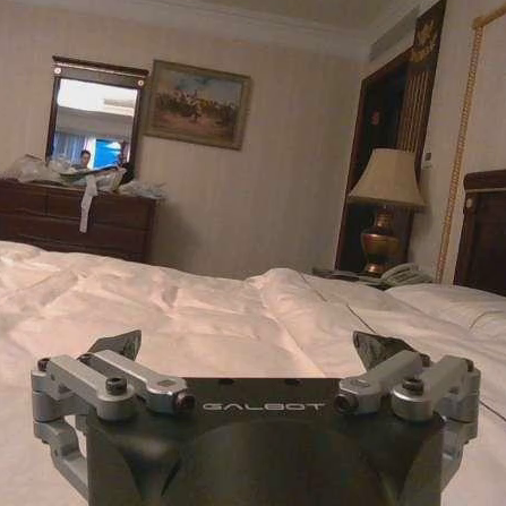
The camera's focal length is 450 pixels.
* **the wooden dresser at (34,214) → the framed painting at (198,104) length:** 158 cm.
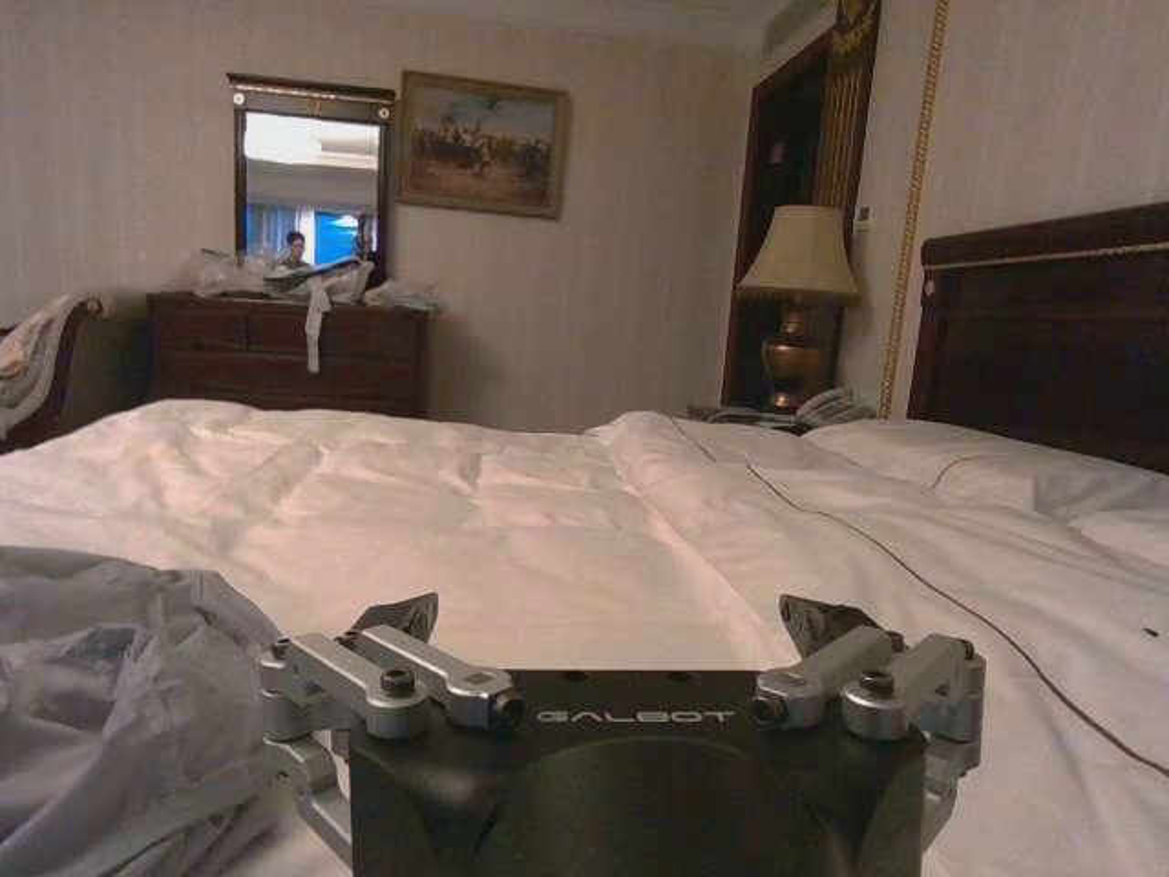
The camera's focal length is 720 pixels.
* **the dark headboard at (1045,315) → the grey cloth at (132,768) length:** 194 cm.
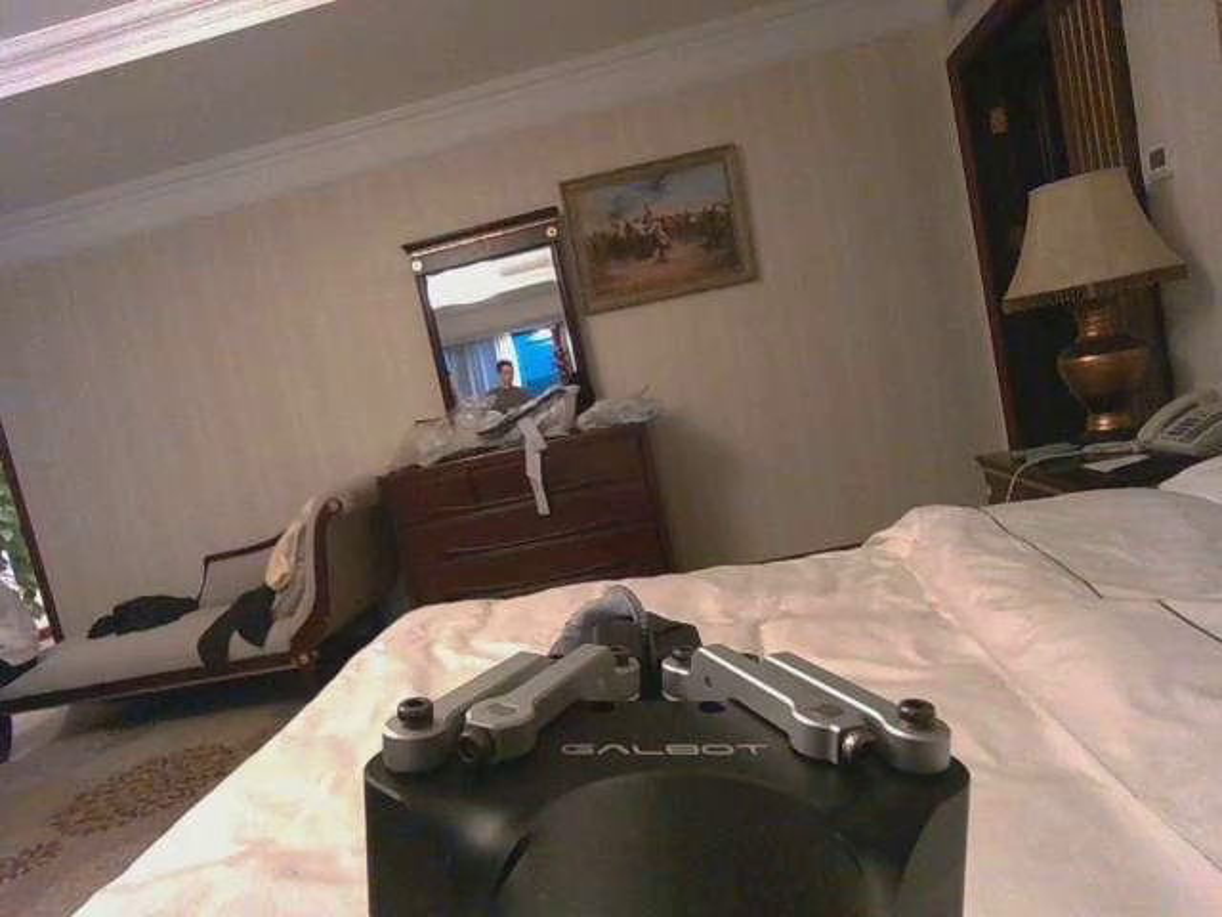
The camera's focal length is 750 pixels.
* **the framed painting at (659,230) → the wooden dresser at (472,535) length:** 164 cm.
